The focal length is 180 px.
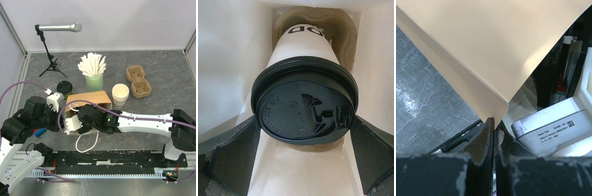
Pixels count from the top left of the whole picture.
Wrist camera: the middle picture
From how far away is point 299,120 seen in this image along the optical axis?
13.8cm

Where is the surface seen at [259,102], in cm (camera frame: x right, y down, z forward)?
(-2.6, 0.4, 13.0)

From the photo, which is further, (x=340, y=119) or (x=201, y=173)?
(x=340, y=119)

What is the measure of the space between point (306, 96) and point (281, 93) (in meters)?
0.017

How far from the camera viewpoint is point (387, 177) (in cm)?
7.7

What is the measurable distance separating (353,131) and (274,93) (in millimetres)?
67

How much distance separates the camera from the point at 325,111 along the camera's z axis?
13.1 centimetres

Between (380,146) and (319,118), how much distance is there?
0.057m

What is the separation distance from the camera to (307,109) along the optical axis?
13.1 centimetres

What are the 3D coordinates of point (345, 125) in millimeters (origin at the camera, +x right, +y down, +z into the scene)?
(39, 22, 138)

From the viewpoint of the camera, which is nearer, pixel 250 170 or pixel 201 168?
pixel 201 168

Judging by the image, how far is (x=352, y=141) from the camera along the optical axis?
13.6cm

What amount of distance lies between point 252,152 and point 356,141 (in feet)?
0.245

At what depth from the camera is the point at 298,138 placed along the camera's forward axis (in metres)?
0.150

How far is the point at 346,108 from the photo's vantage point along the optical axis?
12.9 cm

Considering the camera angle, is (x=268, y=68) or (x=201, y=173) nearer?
(x=201, y=173)

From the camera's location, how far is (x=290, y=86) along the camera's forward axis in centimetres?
12.2
